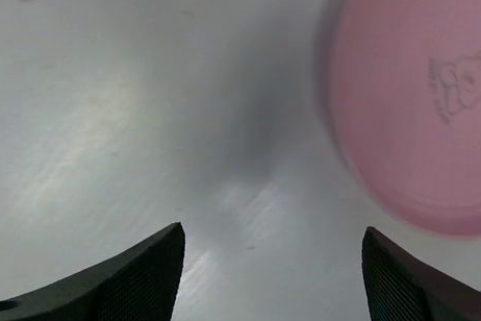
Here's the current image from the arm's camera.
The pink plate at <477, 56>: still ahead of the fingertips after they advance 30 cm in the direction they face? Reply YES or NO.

NO

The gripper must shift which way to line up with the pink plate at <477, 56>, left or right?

right

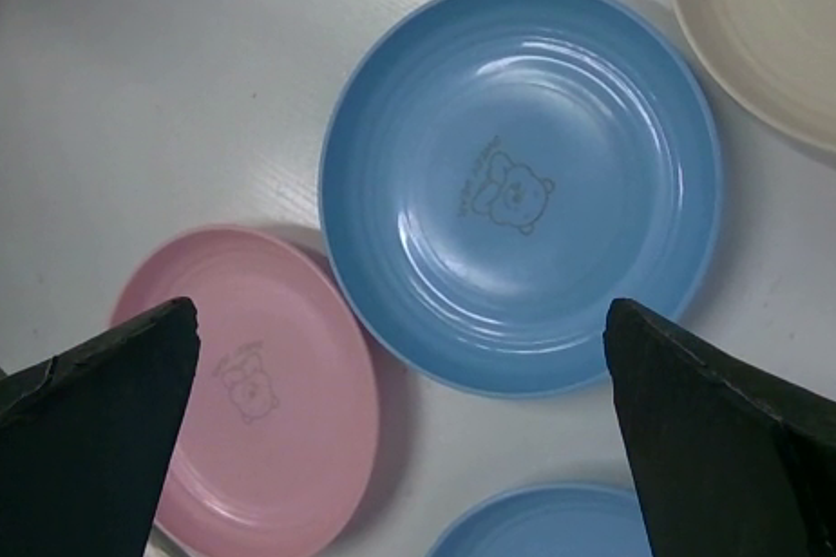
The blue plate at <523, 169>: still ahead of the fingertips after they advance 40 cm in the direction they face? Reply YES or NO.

NO

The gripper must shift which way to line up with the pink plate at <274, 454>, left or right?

left

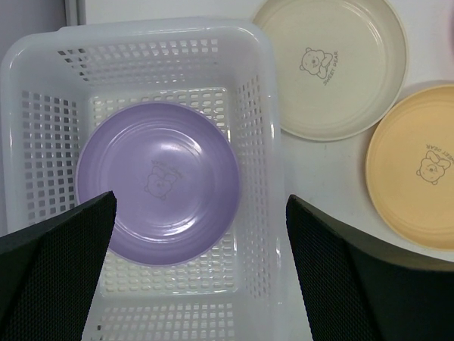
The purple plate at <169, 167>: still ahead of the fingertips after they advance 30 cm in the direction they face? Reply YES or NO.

NO

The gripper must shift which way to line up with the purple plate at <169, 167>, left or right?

left

